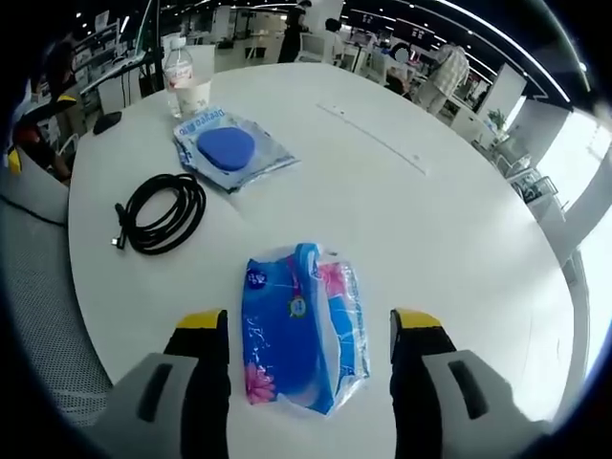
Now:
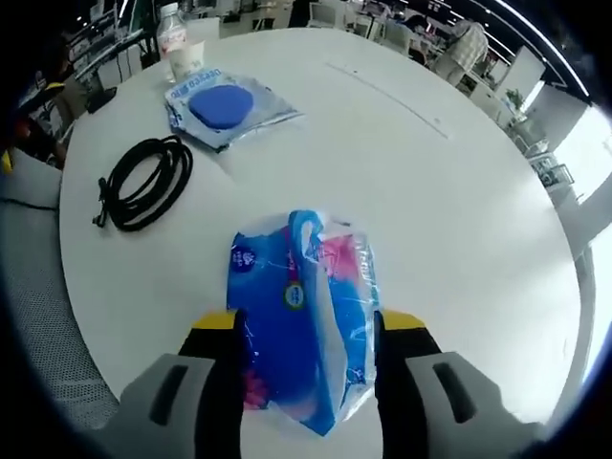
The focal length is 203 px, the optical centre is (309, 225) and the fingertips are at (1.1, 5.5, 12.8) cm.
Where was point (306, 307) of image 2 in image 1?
[309, 315]
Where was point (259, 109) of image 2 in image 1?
[261, 154]
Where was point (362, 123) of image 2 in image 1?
[349, 166]
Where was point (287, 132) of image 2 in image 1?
[286, 176]
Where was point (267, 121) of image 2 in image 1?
[269, 168]
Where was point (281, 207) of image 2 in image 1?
[284, 241]
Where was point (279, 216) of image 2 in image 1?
[284, 248]
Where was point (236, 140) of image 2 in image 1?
[246, 184]
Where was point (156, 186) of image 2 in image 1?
[174, 219]
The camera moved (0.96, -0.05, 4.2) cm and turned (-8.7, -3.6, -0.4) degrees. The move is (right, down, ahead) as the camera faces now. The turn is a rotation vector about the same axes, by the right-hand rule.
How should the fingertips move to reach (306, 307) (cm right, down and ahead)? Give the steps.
Same point in image 1: (309, 315)
Lens distortion: too large to triangulate
Estimated depth ≈ 9.7 cm
Right of the camera ≈ -0.1 cm
Down from the camera ≈ 4.2 cm
Offset = (right, down, depth) - fingertips = (-0.1, 4.2, 9.7) - (1.1, 5.5, 12.8) = (-1.2, -1.3, -3.1) cm
Would closing now pinch that exact spot? maybe
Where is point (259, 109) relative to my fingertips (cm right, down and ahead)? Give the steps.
Same point in image 1: (261, 154)
Lens distortion: too large to triangulate
Estimated depth ≈ 20.5 cm
Right of the camera ≈ -5.8 cm
Down from the camera ≈ -13.6 cm
Offset = (right, down, depth) - fingertips = (-5.8, -13.6, 20.5) - (1.1, 5.5, 12.8) = (-6.9, -19.1, 7.7) cm
Would closing now pinch that exact spot? no
